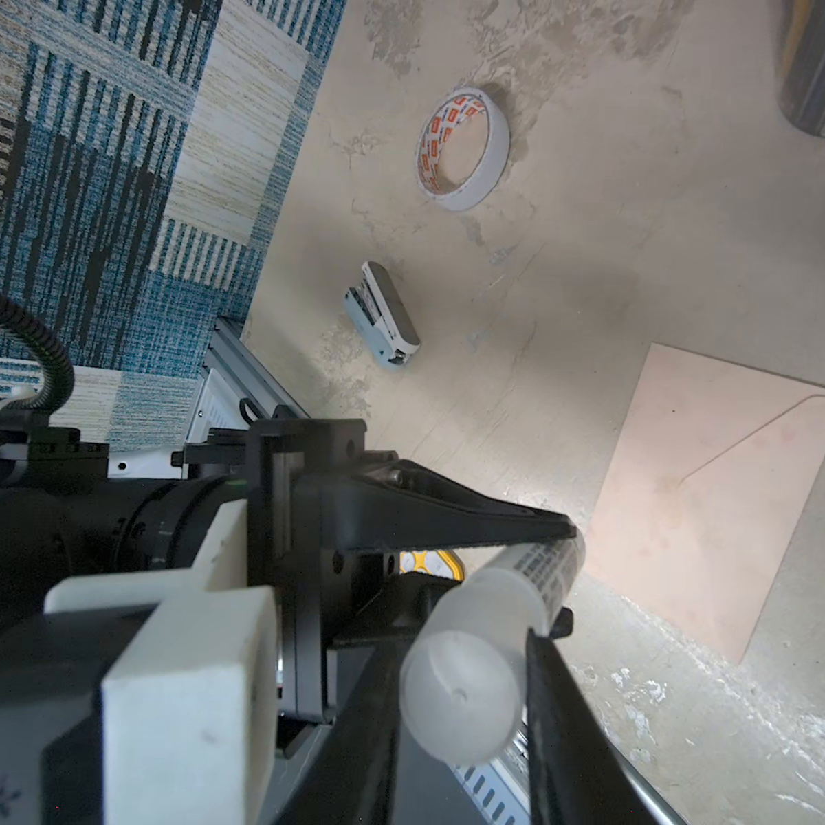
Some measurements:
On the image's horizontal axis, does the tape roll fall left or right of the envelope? left
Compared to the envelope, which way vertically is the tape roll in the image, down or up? up
